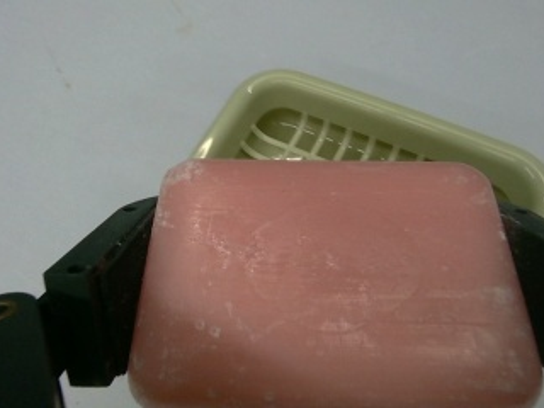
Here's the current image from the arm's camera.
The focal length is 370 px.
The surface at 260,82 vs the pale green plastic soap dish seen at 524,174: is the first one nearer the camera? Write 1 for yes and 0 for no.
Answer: 0
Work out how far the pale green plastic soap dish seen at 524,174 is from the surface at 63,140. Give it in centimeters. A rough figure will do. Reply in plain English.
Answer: Somewhere around 20 centimetres.
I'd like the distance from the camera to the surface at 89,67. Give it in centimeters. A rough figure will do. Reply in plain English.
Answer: About 21 centimetres from the camera.
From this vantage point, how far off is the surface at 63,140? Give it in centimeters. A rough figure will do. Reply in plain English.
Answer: The surface at 63,140 sits about 19 centimetres away.
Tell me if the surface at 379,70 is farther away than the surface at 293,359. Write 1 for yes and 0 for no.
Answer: 1
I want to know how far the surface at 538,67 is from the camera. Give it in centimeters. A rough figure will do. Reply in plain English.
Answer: Depth: 17 centimetres.
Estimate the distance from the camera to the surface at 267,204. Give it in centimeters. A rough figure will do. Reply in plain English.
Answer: It's 8 centimetres away.
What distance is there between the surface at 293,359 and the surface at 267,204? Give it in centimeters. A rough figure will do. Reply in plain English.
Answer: About 3 centimetres, straight-line.
